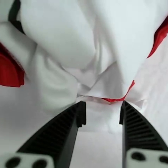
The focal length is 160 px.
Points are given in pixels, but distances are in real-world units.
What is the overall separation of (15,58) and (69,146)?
78 mm

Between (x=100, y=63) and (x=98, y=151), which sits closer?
(x=100, y=63)

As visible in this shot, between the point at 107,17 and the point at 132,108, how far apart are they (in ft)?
0.22

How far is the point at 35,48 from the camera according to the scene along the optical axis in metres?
0.11

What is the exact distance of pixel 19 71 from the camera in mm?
154

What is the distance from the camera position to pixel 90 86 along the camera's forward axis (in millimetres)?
130

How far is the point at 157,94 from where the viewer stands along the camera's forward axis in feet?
0.55

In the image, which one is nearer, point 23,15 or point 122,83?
point 23,15

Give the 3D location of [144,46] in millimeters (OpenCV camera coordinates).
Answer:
(42, -26, 107)

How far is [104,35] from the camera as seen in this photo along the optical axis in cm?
9.0

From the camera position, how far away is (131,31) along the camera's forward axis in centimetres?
9.4

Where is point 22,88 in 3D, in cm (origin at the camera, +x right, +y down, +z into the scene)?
(-6.8, 0.5, 17.9)

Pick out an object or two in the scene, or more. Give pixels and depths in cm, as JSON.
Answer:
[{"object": "white-and-red shirt", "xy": [68, 42], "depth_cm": 9.5}]

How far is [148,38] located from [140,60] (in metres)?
0.01

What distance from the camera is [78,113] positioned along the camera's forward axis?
11.6 cm

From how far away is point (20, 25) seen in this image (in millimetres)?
103

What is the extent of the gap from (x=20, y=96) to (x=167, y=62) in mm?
161

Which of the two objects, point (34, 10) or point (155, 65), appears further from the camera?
point (155, 65)
